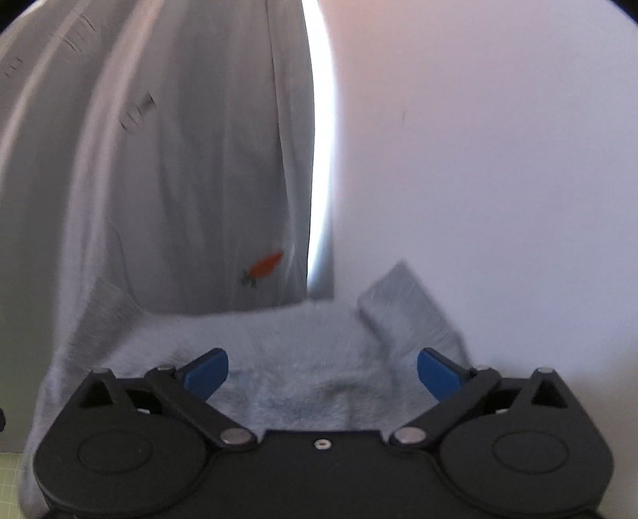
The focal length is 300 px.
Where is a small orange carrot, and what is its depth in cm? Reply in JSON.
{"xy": [264, 267], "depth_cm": 38.4}
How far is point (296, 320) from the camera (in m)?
0.248
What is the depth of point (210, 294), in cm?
35.5
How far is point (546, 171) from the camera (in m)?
0.127
